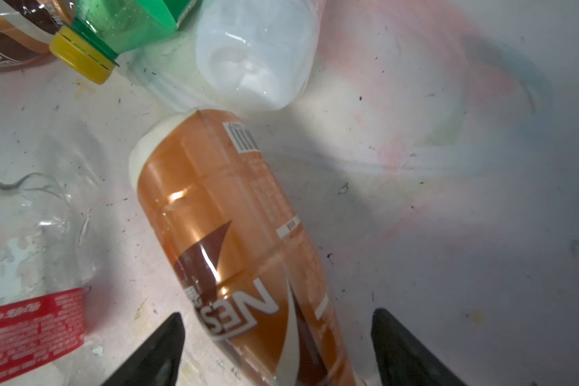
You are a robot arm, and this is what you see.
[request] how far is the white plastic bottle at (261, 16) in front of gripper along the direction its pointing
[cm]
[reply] Around 5.7 centimetres.
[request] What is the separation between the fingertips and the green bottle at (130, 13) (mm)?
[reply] Around 180 millimetres.
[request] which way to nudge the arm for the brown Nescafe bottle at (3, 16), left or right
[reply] Left.
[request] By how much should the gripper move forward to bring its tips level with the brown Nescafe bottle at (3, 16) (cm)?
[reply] Around 13.2 centimetres.
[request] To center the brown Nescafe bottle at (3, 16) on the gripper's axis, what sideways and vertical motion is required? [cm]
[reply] Left: 18.3 centimetres / up: 11.7 centimetres.
